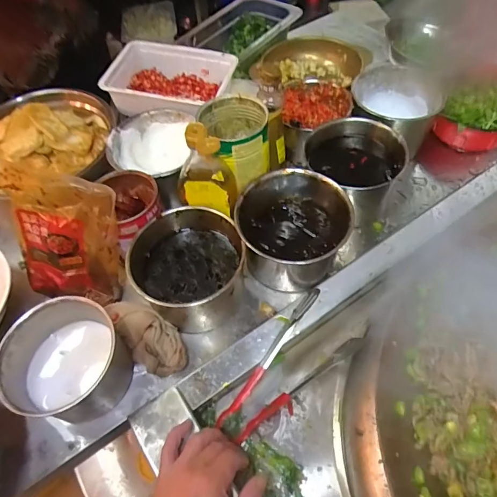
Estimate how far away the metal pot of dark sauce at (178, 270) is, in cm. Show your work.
Opposite edges: (184, 206), (184, 333)
True size ≈ 17.8 cm
Apparent size = 333 − 206 = 127 px
Focal length ≈ 400 px
Distance = focal length × true size ÷ apparent size = 400 × 17.8 ÷ 127 = 56.1 cm
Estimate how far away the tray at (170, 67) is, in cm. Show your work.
Opposite edges: (101, 76), (224, 91)
True size ≈ 22.1 cm
Apparent size = √((224 − 101)² + (91 − 76)²) = 124 px
Distance = focal length × true size ÷ apparent size = 400 × 22.1 ÷ 124 = 71.3 cm
